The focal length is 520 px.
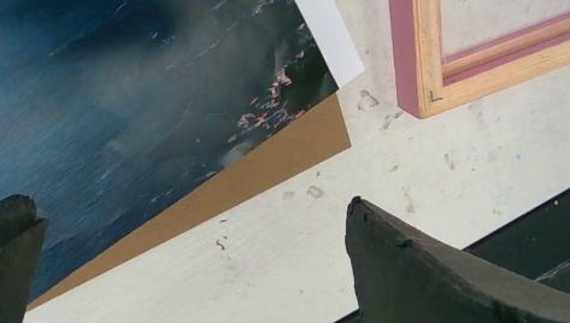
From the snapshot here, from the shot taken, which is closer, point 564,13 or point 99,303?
point 99,303

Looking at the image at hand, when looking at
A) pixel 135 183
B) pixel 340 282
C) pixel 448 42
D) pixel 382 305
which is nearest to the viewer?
pixel 382 305

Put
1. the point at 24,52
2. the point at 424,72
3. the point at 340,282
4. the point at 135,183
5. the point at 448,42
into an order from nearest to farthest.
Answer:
1. the point at 24,52
2. the point at 135,183
3. the point at 424,72
4. the point at 448,42
5. the point at 340,282

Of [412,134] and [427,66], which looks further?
[412,134]

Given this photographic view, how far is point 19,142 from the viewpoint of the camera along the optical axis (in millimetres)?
224

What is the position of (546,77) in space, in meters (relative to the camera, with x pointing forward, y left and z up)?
(0.340, -0.157, 0.051)

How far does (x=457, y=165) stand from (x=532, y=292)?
266 millimetres

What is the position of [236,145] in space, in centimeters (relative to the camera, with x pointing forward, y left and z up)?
(27.0, 2.6, 0.8)

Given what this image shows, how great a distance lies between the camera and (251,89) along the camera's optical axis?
0.259m

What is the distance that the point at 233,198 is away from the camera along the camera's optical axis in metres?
0.286

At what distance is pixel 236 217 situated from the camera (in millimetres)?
295

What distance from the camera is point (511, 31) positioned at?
313mm

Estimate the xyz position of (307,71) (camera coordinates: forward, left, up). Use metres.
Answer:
(0.266, -0.011, 0.045)

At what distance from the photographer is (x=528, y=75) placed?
1.020 ft

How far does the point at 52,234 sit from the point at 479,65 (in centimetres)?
24.7

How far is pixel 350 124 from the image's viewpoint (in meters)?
0.298

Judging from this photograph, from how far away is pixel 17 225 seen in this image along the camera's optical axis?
123 mm

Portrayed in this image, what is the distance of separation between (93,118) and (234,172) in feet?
0.265

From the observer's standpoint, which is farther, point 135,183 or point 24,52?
point 135,183

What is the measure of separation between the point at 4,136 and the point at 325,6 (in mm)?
163

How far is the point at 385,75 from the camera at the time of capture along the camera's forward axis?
29.2 centimetres

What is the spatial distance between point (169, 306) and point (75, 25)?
0.174 metres

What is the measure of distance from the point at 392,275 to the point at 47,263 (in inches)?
8.08
